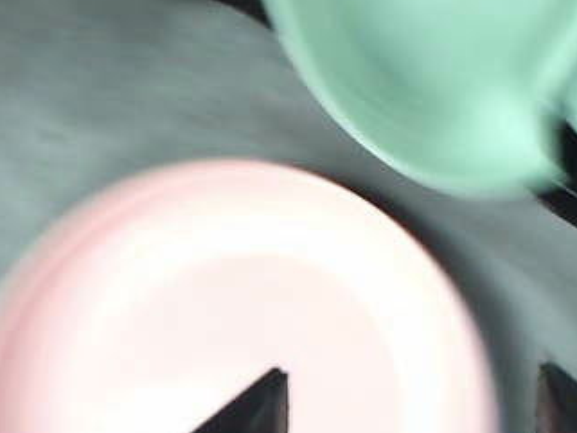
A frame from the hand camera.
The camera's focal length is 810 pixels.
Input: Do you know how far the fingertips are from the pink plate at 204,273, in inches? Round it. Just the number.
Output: 10
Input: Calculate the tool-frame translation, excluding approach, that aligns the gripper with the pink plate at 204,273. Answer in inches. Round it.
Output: 3 to the left, 3 down
